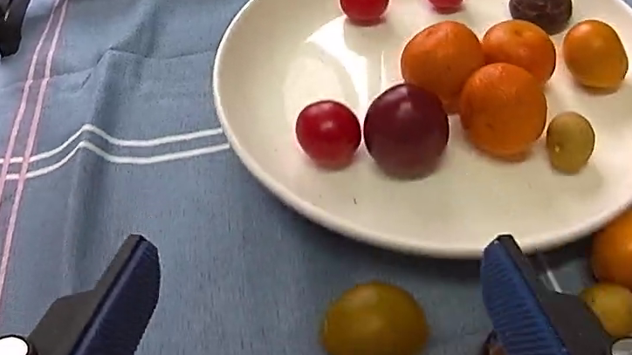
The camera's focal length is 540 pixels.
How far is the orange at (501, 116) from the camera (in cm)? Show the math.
Actual size: about 4.3 cm
Edges: (492, 154), (514, 65)
Size in pixels = sqrt((514 - 492)^2 + (154 - 65)^2) = 92 px
Depth = focal length * actual size / size in pixels = 540 * 4.3 / 92 = 25.2 cm
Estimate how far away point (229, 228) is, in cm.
24.9
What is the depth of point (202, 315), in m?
0.216
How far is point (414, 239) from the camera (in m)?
0.197
